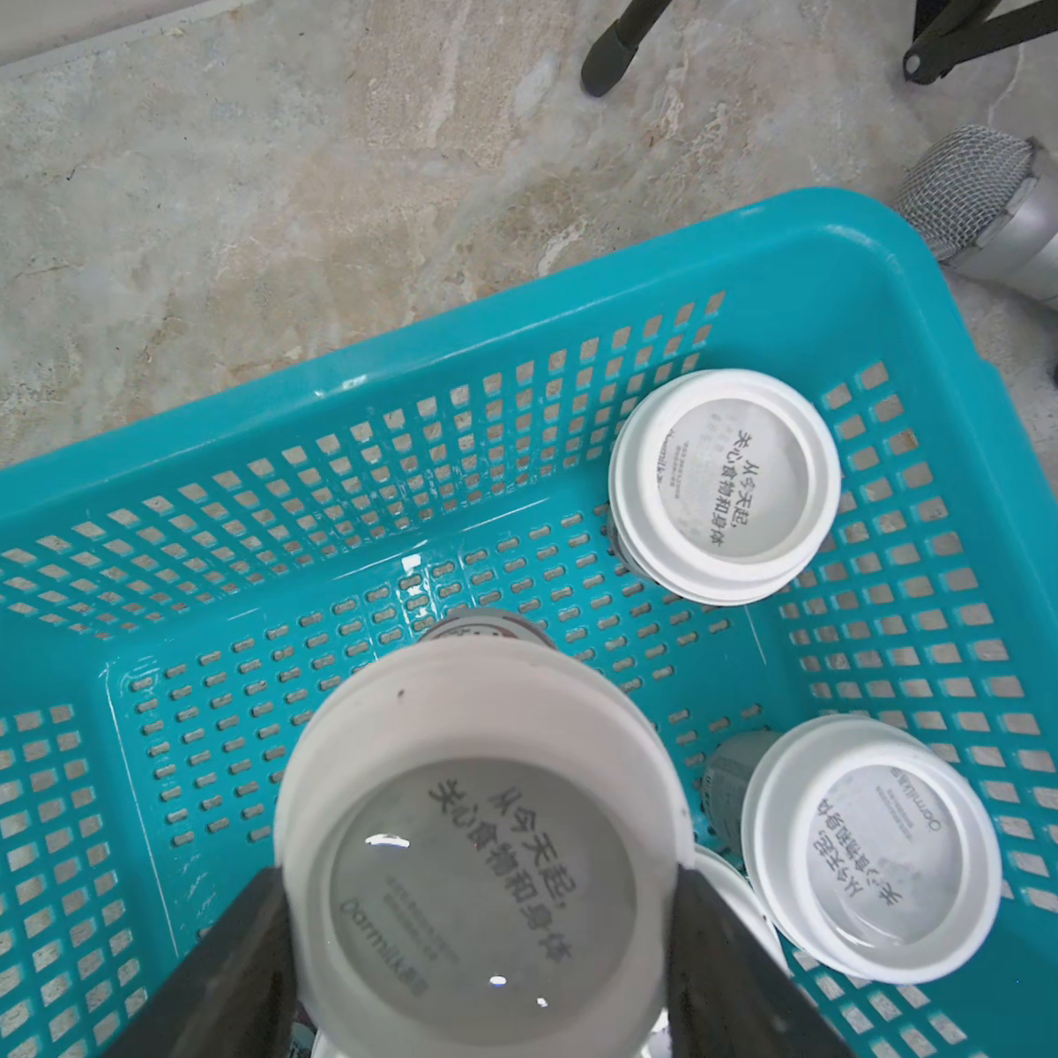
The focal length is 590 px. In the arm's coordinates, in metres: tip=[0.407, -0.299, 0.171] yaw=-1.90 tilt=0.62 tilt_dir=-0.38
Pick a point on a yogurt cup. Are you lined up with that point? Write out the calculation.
Yogurt cup: pixel (470, 723)
Where the gripper would land if lowered vertically: (488, 887)
Gap right in the picture ≈ -0.002 m
Gap up in the picture ≈ 0.026 m
Picture right, in the arm's axes = (cos(yaw), sin(yaw)) = (cos(-1.90), sin(-1.90)) = (-0.323, -0.946)
Picture up, in the arm's axes = (-sin(yaw), cos(yaw)) = (0.946, -0.323)
Move = gap right * picture right + gap up * picture up = -0.002 * (-0.323, -0.946) + 0.026 * (0.946, -0.323) = (0.025, -0.007) m
New position = tip + move = (0.407, -0.299) + (0.025, -0.007) = (0.432, -0.306) m
Length of the move = sqrt(0.025^2 + (-0.007)^2) = 0.026 m
Lined up (within 0.02 m)? 0.026 >= 0.02, so no
